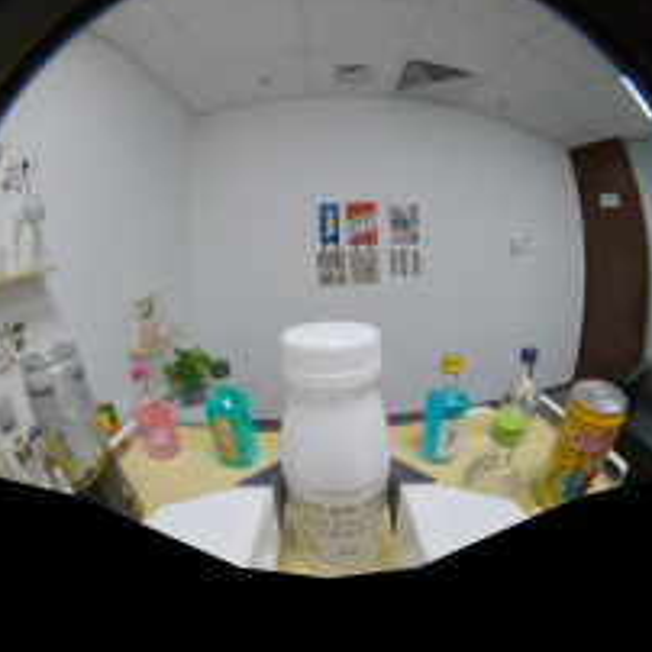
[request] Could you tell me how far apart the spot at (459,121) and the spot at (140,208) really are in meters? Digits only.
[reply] 2.36
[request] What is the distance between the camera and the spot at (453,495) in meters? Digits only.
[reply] 0.08
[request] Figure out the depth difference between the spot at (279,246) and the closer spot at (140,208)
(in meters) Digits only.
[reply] 0.66
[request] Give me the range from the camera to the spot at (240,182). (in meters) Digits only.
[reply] 1.76
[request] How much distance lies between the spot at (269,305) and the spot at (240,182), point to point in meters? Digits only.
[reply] 0.92
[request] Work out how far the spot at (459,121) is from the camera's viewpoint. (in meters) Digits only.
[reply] 1.61
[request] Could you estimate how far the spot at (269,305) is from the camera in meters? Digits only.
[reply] 1.95
